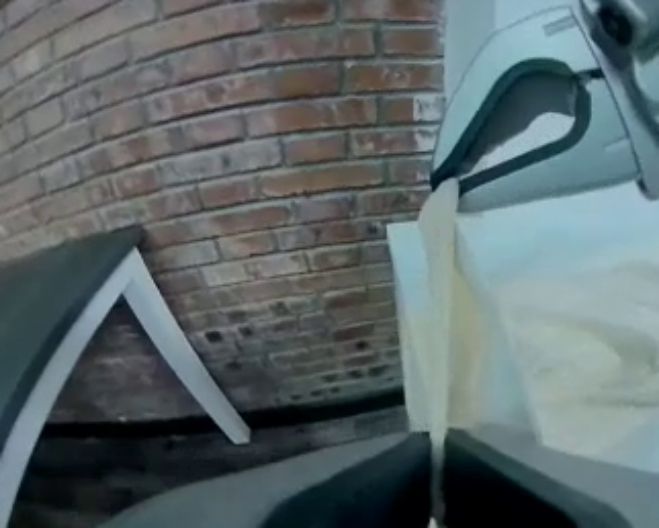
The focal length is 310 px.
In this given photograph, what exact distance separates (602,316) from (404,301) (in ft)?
0.641

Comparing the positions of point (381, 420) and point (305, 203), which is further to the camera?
point (381, 420)

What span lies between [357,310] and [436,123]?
467mm

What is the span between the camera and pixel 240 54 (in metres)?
0.491

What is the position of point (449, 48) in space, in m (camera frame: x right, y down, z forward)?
(0.181, -0.383, 0.450)

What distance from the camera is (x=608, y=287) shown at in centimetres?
23.2

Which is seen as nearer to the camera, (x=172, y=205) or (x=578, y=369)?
(x=578, y=369)

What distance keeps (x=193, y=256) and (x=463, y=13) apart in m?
0.678

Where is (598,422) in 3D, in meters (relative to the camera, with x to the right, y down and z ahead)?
(0.169, 0.107, 0.134)

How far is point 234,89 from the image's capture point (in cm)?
52.2

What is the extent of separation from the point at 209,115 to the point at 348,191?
0.956 ft

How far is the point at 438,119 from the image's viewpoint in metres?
0.530

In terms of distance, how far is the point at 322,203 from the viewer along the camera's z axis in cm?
62.7

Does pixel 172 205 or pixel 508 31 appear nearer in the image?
pixel 508 31

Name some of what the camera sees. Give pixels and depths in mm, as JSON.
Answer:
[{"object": "brick wall", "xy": [236, 95], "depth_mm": 527}]

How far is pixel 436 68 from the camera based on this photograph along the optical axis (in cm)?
48.3

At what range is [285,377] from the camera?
89.2cm

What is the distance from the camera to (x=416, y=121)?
53.6 centimetres
